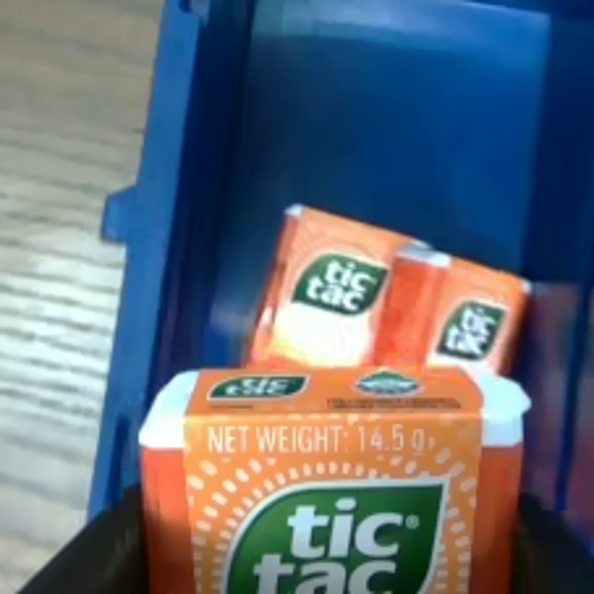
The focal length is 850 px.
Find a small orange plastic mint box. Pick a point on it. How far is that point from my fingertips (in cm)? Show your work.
Where the fingertips would meet: at (316, 544), depth ≈ 9.6 cm
Small orange plastic mint box: at (328, 474), depth ≈ 7.1 cm
Ahead = object depth − fingertip depth = 7.1 − 9.6 = -2.5 cm
Right of the fingertips ≈ 0.1 cm
Down from the fingertips ≈ -1.5 cm
Total distance = √(ahead² + right² + down²) = √((-2.5)² + 0.1² + (-1.5)²) = 2.9 cm
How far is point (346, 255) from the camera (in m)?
0.201
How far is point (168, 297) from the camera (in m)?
0.150
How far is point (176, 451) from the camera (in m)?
0.071
